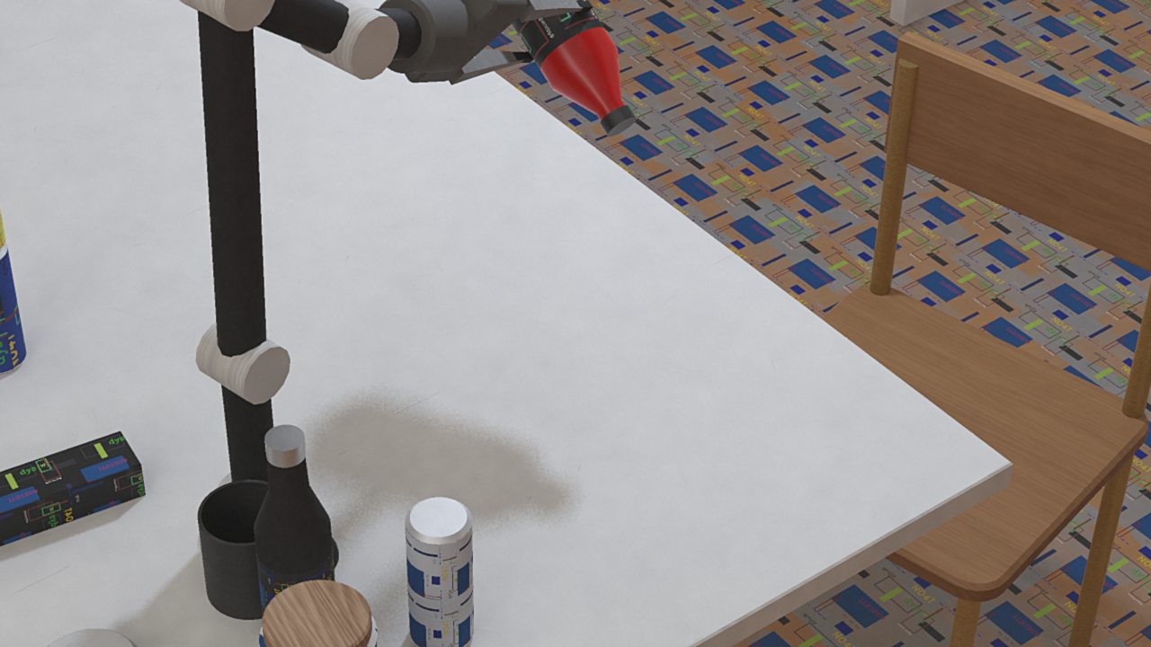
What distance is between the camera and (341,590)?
5.598 feet

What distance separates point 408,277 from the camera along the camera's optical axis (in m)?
2.22

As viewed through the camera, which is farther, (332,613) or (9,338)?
(9,338)

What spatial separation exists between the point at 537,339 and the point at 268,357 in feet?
1.29

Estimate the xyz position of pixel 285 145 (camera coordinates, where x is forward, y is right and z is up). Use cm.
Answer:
(239.8, -31.0, 19.1)

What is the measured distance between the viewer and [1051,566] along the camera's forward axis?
325.6 centimetres

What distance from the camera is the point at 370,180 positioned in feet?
7.71

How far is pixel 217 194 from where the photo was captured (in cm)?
172.5

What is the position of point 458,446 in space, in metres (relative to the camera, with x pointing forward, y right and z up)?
(2.033, -0.106, -0.111)

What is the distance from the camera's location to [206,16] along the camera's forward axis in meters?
1.63

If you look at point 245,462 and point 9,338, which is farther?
point 9,338

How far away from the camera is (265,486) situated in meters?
1.87

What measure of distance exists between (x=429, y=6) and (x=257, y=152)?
0.613 ft

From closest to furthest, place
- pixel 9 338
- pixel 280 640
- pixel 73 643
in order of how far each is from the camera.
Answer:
pixel 280 640, pixel 73 643, pixel 9 338

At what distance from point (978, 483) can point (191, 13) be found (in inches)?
44.05

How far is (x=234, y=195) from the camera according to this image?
1.72 metres

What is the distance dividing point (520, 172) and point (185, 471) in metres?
0.55

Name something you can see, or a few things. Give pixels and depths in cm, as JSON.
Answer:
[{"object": "can", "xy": [440, 573], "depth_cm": 177.2}]
